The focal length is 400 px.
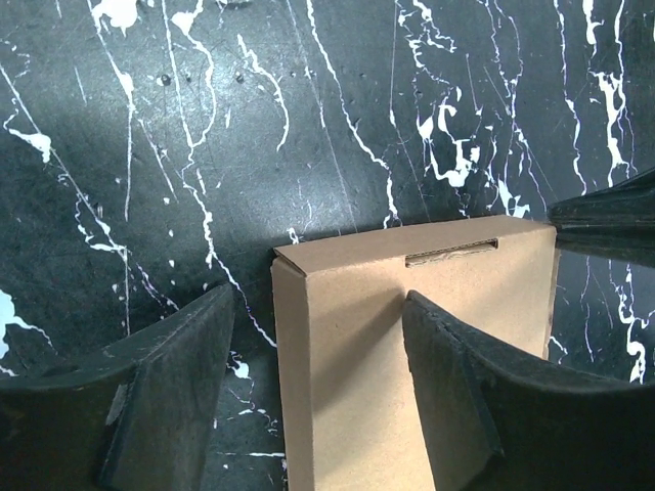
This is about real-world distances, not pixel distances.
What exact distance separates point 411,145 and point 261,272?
87mm

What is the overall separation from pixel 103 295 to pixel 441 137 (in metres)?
0.153

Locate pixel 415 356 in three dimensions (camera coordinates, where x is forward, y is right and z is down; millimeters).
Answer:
(129, 31, 35)

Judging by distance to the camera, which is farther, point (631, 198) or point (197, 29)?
point (631, 198)

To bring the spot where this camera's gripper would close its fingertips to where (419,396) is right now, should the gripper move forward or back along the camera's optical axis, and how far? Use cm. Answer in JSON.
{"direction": "back", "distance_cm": 2.6}

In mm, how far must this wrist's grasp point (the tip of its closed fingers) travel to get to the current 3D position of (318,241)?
25

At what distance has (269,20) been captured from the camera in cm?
13.9

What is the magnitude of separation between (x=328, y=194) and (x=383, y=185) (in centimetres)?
2.8

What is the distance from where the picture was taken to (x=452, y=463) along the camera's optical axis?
0.305ft

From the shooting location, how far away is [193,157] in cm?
13.6

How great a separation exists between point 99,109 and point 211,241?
5.4 cm

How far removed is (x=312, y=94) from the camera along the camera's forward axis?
0.497 ft

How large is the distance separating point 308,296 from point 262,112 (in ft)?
0.224

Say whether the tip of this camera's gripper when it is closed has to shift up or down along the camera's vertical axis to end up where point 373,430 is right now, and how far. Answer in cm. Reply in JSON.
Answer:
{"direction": "down", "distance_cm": 5.1}

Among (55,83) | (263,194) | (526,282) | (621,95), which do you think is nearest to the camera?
(55,83)

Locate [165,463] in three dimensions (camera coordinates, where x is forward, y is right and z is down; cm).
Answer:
(8.9, -3.5, 4.8)

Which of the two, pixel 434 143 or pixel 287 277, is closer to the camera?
pixel 287 277

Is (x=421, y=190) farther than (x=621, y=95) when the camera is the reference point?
No

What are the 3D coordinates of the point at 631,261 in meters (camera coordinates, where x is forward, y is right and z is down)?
(0.165, 0.130, 0.005)

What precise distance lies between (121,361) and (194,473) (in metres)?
0.049

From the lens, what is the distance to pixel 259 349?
16.3 cm

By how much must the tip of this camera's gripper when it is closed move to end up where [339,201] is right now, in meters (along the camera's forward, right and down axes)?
(0.017, 0.010, -0.038)

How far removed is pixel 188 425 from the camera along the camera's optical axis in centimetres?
10.4

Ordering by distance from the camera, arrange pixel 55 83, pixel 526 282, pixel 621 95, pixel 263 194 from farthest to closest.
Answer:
pixel 621 95, pixel 526 282, pixel 263 194, pixel 55 83

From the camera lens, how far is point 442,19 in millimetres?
172

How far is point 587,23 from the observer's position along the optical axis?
0.216 metres

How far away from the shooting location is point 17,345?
12.3 cm
